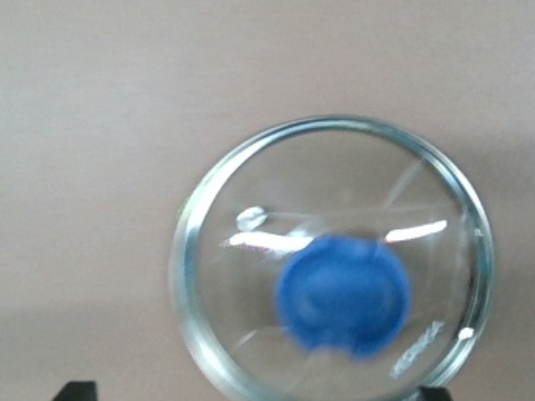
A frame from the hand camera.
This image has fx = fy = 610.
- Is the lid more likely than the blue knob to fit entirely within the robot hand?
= no
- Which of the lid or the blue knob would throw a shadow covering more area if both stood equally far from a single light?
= the lid
